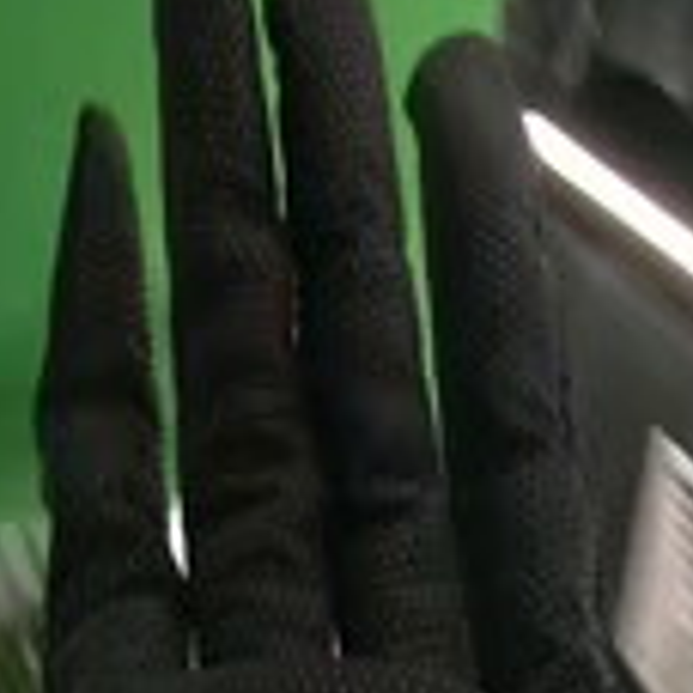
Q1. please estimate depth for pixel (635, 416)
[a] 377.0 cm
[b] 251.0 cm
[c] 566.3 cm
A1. b

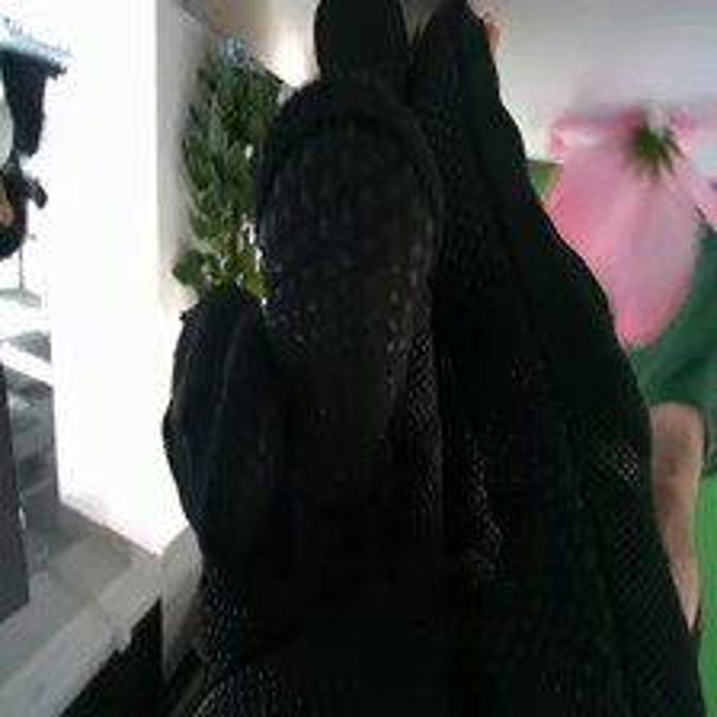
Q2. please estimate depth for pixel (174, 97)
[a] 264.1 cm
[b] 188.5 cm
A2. a

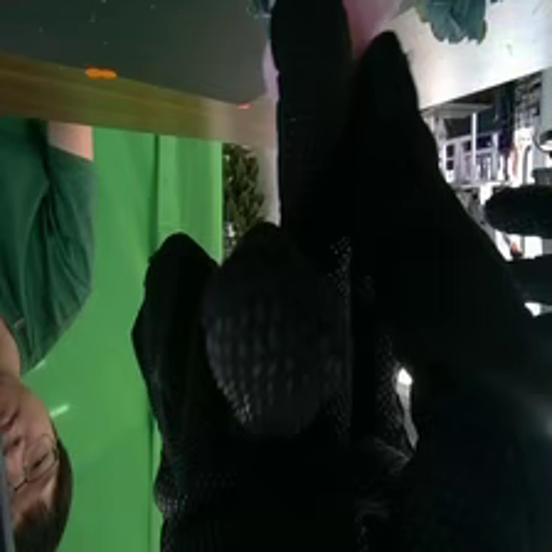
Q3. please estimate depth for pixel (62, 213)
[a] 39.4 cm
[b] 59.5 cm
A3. b

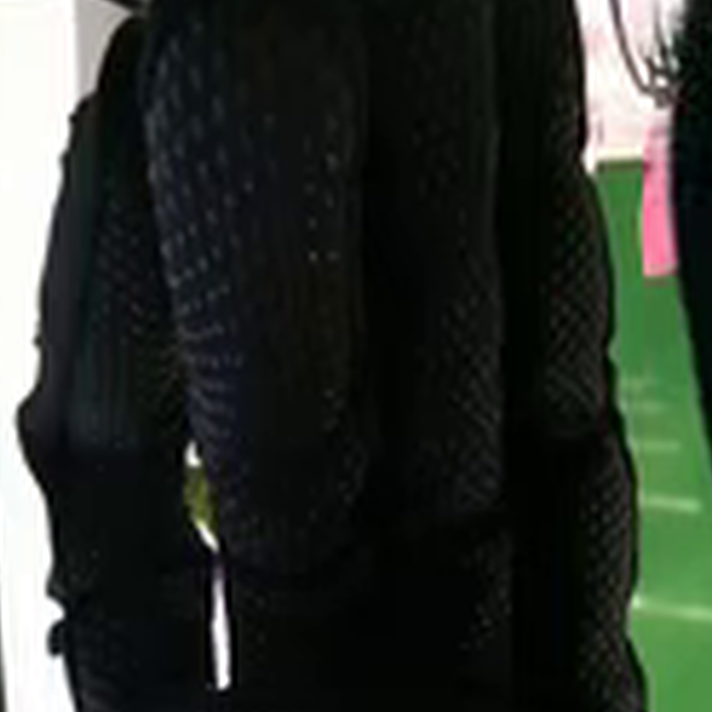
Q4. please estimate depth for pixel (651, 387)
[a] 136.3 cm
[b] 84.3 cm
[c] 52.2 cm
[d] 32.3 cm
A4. a

